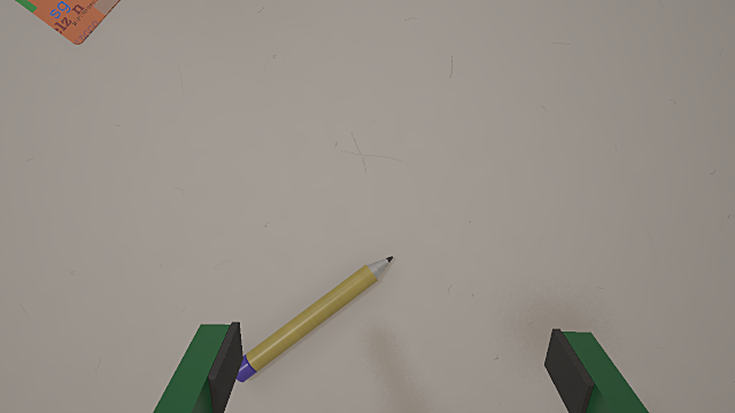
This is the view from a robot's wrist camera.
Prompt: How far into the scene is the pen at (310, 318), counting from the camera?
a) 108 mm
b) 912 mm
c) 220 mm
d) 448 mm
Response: c) 220 mm

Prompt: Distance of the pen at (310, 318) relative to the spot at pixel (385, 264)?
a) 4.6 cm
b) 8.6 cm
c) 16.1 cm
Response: a) 4.6 cm

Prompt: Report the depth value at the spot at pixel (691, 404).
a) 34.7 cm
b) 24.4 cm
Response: b) 24.4 cm

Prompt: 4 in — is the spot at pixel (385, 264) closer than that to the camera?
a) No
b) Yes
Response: a) No

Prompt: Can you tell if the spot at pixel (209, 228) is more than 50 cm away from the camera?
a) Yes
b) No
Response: b) No

